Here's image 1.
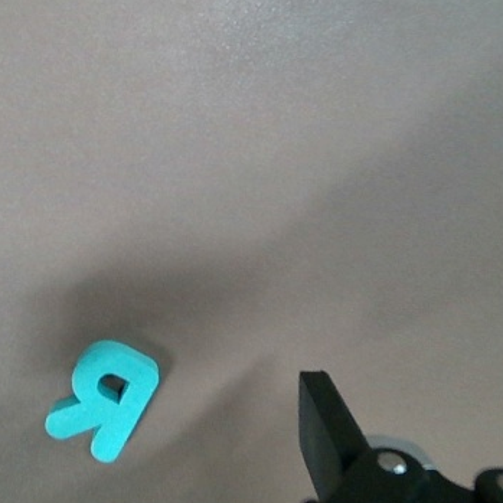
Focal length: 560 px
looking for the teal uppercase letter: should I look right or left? left
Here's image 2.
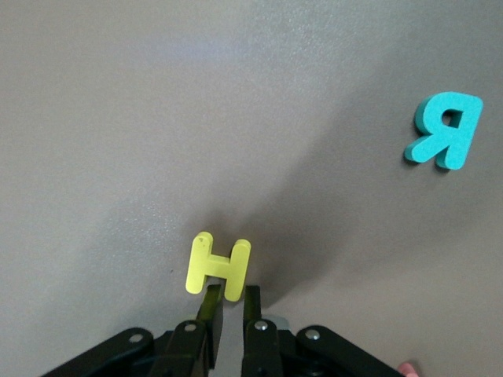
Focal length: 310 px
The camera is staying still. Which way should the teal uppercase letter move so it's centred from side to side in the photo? left
